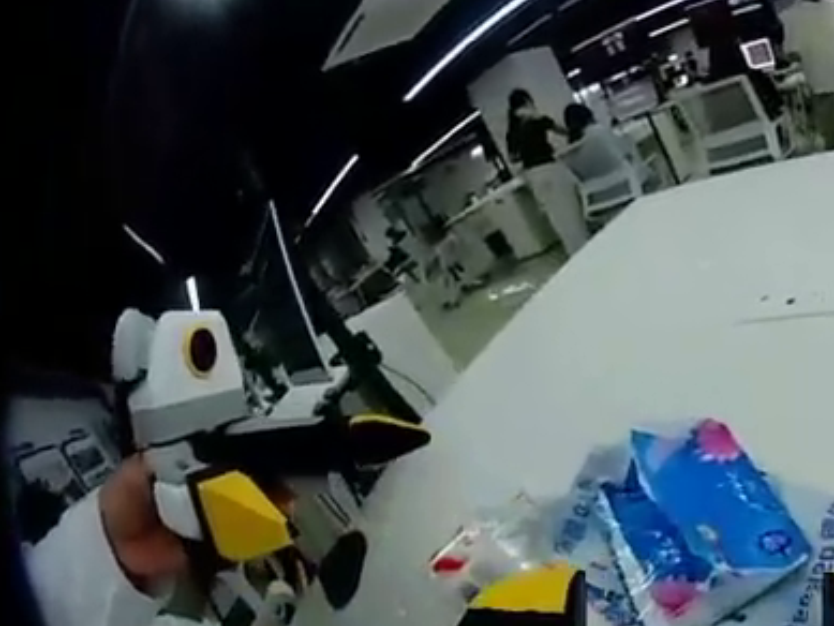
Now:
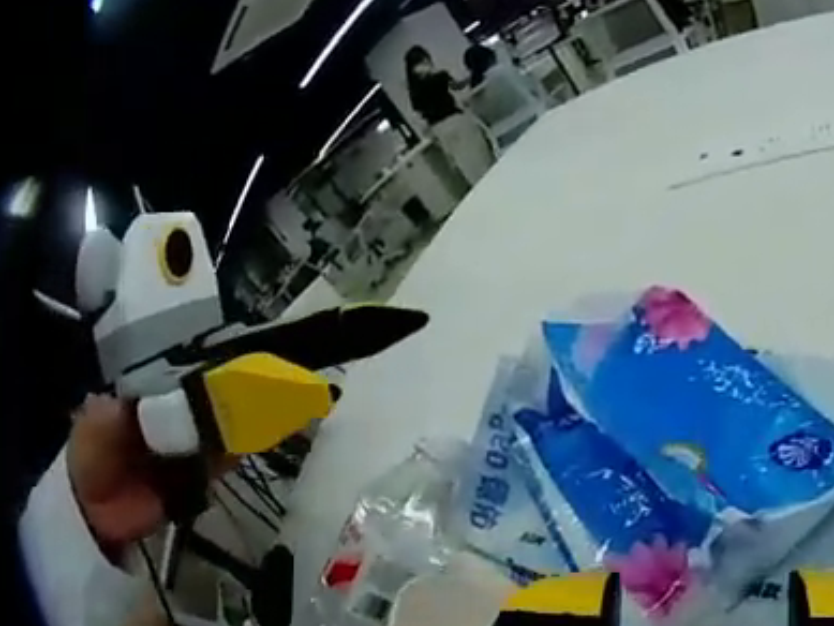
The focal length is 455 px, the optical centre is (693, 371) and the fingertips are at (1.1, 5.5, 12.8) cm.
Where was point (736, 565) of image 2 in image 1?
[722, 598]
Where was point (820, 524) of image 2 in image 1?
[777, 582]
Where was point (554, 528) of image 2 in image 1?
[616, 561]
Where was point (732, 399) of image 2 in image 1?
[742, 503]
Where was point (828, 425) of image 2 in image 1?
[796, 529]
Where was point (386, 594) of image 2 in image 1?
[480, 585]
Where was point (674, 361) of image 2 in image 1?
[712, 471]
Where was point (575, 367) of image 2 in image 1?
[647, 462]
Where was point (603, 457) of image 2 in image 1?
[657, 523]
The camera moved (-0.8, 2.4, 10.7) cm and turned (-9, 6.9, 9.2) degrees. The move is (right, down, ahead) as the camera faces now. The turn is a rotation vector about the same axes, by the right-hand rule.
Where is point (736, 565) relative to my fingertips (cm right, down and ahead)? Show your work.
Match in image 1: (722, 598)
Lens distortion: too large to triangulate
Estimated depth ≈ 12.0 cm
Right of the camera ≈ 1.2 cm
Down from the camera ≈ 5.5 cm
Offset = (right, down, depth) - fingertips = (1.2, 5.5, 12.0) - (1.1, 5.5, 12.8) = (0.1, 0.0, -0.8) cm
Between the fingers? yes
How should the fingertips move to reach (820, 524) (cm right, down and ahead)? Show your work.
Match in image 1: (777, 582)
Lens distortion: too large to triangulate
Estimated depth ≈ 13.6 cm
Right of the camera ≈ 4.1 cm
Down from the camera ≈ 4.9 cm
Offset = (right, down, depth) - fingertips = (4.1, 4.9, 13.6) - (1.1, 5.5, 12.8) = (3.0, -0.6, 0.8) cm
Between the fingers? maybe
